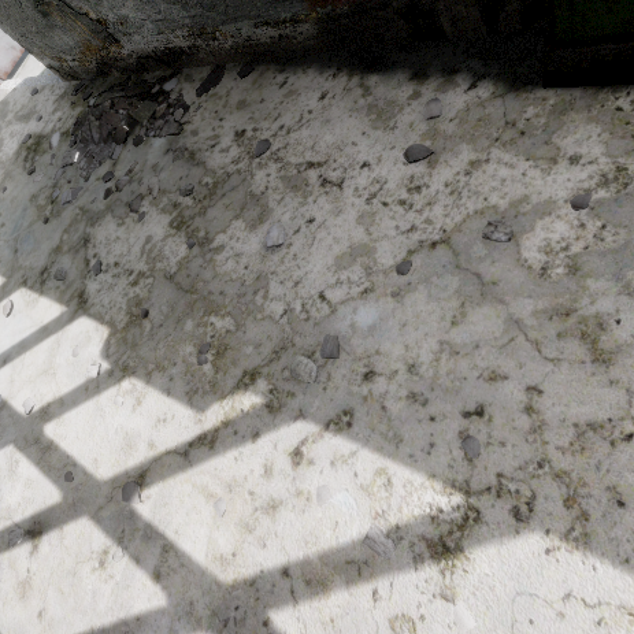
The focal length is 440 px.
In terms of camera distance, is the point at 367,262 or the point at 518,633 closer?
the point at 518,633

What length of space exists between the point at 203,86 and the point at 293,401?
3.54 m

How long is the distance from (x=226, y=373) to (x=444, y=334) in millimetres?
1533

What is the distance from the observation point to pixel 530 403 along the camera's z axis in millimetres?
2403

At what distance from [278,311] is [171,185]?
6.46ft

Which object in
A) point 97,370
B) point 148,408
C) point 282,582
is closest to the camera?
point 282,582

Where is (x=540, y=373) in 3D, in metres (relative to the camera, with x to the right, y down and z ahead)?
(1.12, 0.27, 2.42)

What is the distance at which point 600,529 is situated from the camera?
217 centimetres

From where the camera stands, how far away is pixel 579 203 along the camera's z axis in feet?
8.41

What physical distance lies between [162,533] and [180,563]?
0.24m

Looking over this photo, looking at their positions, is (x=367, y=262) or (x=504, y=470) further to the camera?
(x=367, y=262)

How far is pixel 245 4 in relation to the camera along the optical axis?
3.52m

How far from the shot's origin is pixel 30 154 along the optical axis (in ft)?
18.7

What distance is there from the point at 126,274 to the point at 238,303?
142cm

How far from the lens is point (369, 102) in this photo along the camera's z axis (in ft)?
11.2

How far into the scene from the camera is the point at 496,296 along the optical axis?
262cm

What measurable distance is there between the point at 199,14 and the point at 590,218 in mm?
3684

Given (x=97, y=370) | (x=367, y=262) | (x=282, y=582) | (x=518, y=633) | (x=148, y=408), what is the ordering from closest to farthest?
(x=518, y=633) → (x=282, y=582) → (x=367, y=262) → (x=148, y=408) → (x=97, y=370)

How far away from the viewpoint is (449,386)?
2.58 metres

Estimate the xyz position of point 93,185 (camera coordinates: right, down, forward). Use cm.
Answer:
(-261, -154, 474)

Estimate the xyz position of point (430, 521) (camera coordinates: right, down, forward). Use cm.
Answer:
(56, 103, 243)

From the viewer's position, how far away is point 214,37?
159 inches

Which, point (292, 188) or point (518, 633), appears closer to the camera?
point (518, 633)
